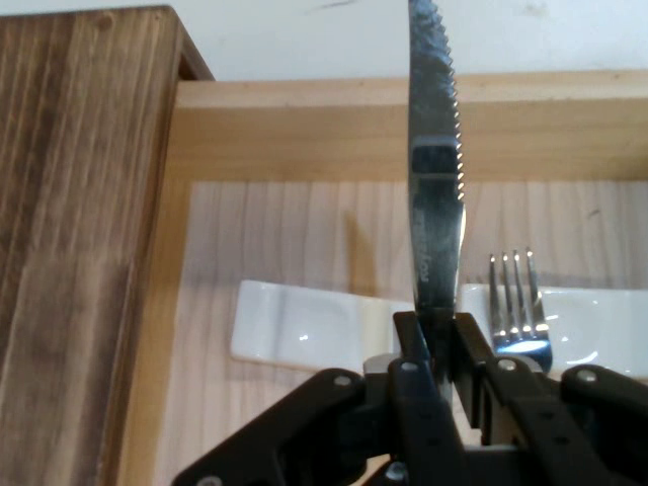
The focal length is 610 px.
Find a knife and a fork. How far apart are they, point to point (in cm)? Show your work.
Knife: pixel (437, 213), depth ~ 16.5 cm
Fork: pixel (520, 333), depth ~ 30.6 cm
Difference in the image plane ~ 8.6 cm
Depth difference = 30.6 - 16.5 = 14.1 cm
Straight-line distance = sqrt(difference in the image plane**2 + depth difference**2) = sqrt(8.6**2 + 14.1**2) = 16.5 cm
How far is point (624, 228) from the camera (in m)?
0.340
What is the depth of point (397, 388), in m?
0.126
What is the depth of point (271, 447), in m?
0.110
